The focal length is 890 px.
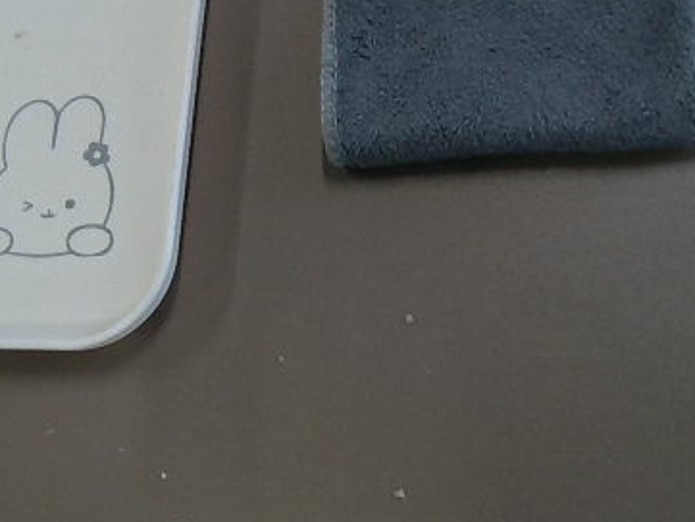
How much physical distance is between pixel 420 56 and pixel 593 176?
0.072 meters

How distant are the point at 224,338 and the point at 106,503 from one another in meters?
0.068

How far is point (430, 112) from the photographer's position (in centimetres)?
29.7

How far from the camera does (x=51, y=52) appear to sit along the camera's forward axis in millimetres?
359

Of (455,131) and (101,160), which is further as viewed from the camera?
(101,160)

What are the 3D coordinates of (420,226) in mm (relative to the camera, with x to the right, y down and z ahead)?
(25, -12, 299)

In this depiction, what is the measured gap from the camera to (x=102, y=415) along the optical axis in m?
0.309

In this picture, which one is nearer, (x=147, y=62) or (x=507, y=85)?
(x=507, y=85)

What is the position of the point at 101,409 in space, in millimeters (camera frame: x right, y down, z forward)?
(-85, 51, 310)

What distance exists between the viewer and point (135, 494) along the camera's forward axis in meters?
0.298

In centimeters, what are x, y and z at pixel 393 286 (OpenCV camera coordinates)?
(1.5, 0.8, 29.5)

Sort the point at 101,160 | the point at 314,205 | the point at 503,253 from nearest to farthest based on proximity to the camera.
the point at 503,253
the point at 314,205
the point at 101,160

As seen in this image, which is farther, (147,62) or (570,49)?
(147,62)

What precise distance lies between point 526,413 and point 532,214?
0.213 feet

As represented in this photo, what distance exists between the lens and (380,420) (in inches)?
11.15

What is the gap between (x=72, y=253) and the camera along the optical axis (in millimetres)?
330

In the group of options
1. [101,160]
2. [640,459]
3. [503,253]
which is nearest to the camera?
[640,459]

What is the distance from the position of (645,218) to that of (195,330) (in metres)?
0.155

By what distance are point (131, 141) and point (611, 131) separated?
17.3 cm

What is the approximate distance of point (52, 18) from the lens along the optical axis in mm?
364

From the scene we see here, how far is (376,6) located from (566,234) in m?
0.106

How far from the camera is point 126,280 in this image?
1.050 feet

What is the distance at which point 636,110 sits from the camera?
0.918 ft
